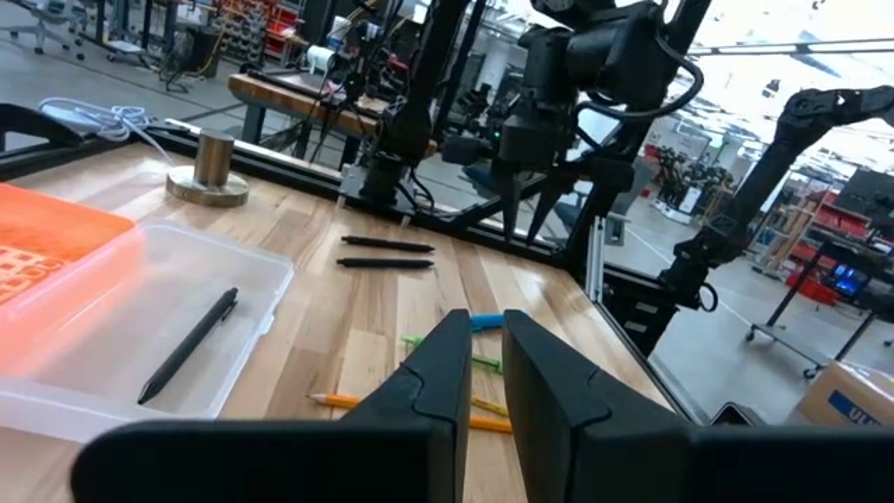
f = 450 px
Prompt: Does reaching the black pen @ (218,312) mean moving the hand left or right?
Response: left

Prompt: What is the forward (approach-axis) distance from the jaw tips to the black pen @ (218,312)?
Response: 23 cm

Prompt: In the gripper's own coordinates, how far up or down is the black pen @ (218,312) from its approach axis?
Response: down: 11 cm

